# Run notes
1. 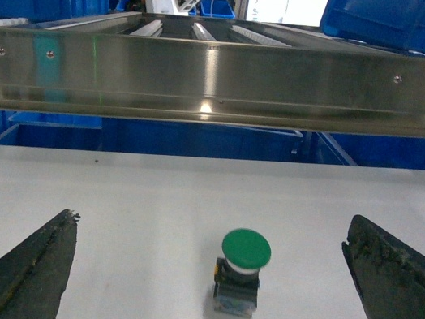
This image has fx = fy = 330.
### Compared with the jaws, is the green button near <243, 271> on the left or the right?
right

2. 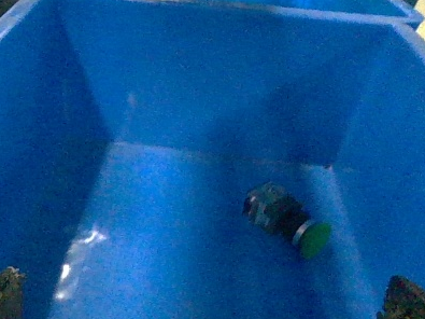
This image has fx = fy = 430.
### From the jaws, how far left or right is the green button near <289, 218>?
right by 4.1 in

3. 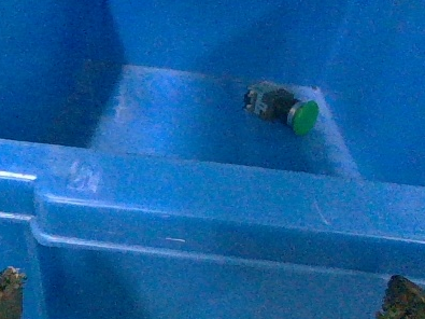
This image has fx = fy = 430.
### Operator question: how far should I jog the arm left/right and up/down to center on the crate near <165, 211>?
left by 0.3 in; up by 0.6 in

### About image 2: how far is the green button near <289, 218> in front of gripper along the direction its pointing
9.8 in

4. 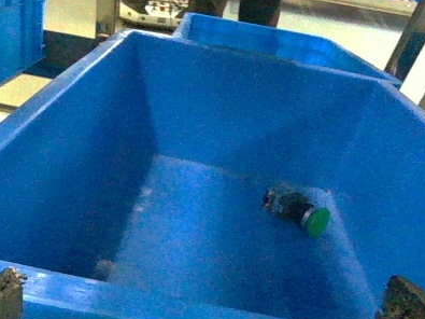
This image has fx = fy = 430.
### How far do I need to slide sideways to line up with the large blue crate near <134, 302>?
left by 0.8 in

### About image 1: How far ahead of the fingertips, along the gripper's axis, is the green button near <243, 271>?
3.7 in

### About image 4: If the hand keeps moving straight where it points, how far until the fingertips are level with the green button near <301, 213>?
13.9 in

